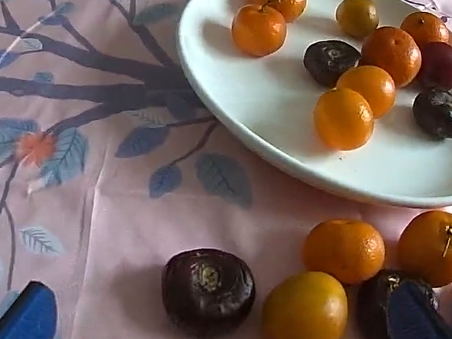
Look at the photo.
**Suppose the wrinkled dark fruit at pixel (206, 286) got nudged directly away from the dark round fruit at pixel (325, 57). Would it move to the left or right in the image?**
left

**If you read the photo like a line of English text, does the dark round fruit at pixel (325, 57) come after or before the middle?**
after

